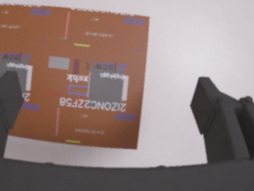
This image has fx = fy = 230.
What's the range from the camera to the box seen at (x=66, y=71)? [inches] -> 5.8 in
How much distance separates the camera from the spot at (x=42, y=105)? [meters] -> 0.147 m
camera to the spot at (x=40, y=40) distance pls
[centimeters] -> 14.3 cm
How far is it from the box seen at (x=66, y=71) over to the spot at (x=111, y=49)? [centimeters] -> 3.4 cm
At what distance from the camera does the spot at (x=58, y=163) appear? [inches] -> 7.6 in
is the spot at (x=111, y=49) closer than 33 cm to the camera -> yes
